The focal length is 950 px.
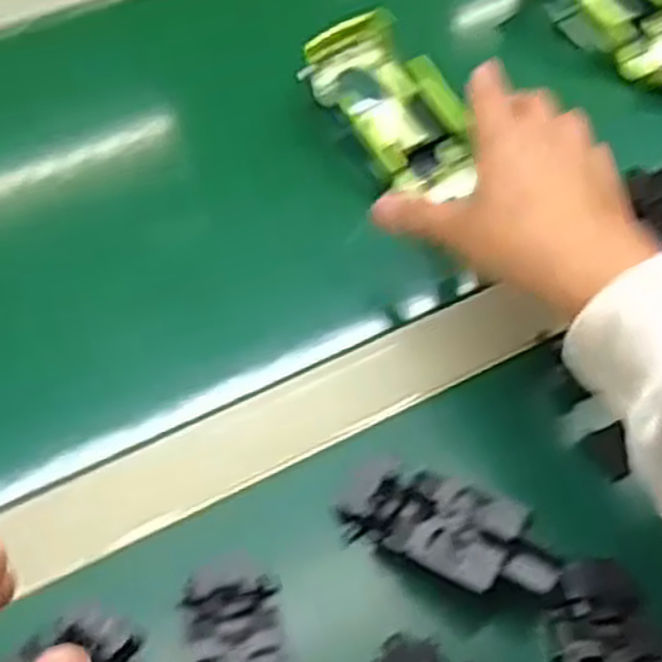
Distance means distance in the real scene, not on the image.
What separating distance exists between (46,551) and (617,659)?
0.25 m

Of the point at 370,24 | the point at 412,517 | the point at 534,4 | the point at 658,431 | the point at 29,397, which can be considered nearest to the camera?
the point at 658,431

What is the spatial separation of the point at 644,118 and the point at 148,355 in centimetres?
45.0

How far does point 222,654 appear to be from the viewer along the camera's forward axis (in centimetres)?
36.6

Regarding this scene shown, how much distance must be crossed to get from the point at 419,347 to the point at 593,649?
6.69 inches

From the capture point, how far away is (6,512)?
42.5 centimetres

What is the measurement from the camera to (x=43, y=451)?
30.57 inches

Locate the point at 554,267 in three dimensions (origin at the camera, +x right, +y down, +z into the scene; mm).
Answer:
(91, -25, 389)

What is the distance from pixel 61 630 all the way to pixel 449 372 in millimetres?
219

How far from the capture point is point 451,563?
0.39 m

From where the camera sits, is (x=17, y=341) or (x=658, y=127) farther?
(x=17, y=341)

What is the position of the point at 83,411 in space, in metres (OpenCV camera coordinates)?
(-0.209, 0.068, 0.798)

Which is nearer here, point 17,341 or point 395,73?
point 395,73

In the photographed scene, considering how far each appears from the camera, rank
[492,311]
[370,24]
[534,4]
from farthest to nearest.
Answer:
1. [534,4]
2. [370,24]
3. [492,311]

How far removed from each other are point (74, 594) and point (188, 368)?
1.493 ft

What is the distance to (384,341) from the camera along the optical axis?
0.48 metres

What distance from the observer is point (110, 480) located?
44.7 centimetres

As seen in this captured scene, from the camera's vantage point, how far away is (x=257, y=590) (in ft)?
1.30

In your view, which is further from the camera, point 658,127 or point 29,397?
point 29,397

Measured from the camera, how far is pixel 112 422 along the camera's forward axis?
81.3 centimetres

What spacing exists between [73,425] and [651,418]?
553mm

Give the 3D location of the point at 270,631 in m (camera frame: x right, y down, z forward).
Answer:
(-0.024, 0.120, 0.372)

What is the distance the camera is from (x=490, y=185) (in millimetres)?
427
